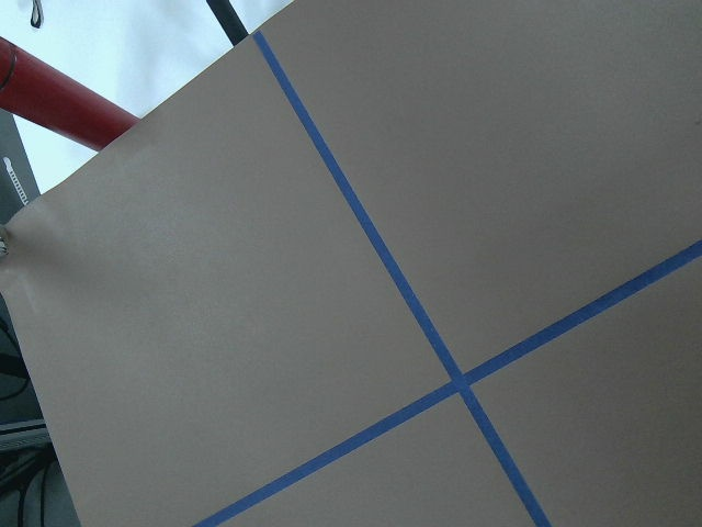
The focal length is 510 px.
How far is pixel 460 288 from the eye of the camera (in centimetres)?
42.4

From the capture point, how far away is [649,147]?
395mm

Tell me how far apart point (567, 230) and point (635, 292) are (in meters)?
0.07

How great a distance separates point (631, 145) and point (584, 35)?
103mm

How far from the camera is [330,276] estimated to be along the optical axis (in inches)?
18.14

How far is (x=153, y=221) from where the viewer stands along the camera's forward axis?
0.53 meters

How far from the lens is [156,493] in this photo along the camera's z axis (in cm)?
48.3

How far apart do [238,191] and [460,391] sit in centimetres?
28.0

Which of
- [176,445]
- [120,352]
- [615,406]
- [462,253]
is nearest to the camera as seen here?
[615,406]

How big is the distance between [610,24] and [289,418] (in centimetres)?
43.0

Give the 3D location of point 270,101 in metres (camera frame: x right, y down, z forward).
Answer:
(-0.081, -0.164, 0.507)

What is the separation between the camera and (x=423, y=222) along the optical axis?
442mm

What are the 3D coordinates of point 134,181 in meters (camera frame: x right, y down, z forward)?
(-0.232, -0.091, 0.545)

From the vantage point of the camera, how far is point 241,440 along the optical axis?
46.5 centimetres

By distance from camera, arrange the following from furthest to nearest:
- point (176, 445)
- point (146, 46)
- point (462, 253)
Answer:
1. point (146, 46)
2. point (176, 445)
3. point (462, 253)

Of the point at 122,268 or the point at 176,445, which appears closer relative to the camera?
the point at 176,445

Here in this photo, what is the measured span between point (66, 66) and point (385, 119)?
21.47 inches

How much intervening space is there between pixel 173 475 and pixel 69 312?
211 millimetres

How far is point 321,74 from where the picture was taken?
19.43 inches

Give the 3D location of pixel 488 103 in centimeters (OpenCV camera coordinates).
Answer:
(11.8, -14.0, 43.9)

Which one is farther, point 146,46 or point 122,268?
point 146,46

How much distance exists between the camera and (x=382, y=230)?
45.2 cm

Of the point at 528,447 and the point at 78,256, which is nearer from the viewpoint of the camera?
the point at 528,447
